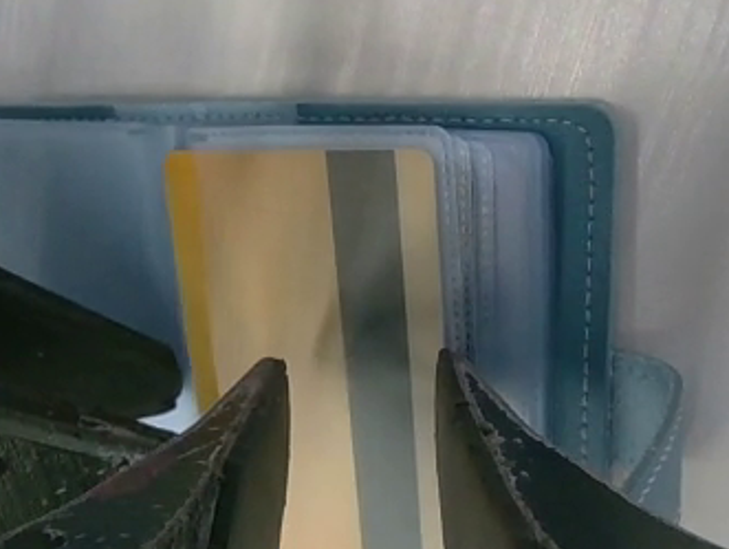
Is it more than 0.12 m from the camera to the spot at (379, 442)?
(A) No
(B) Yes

B

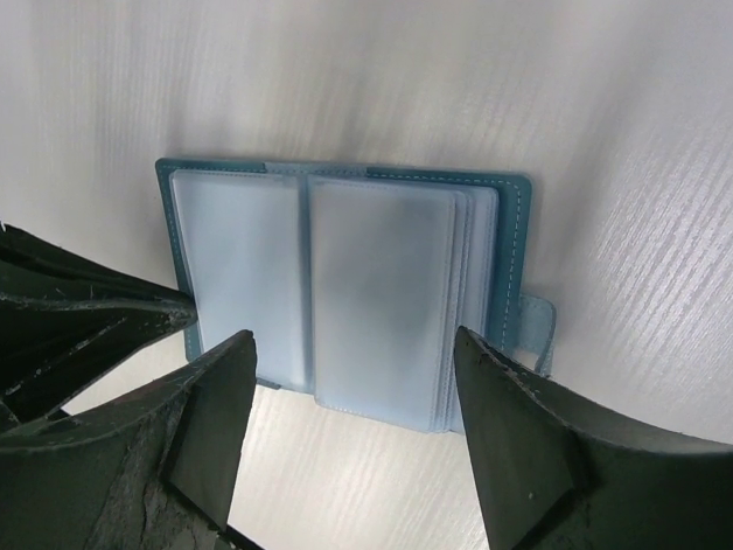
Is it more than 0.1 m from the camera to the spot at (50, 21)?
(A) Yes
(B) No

A

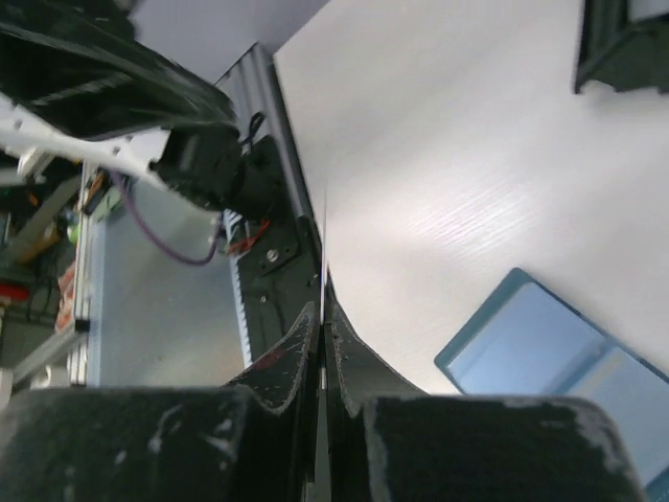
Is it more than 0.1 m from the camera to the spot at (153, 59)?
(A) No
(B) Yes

B

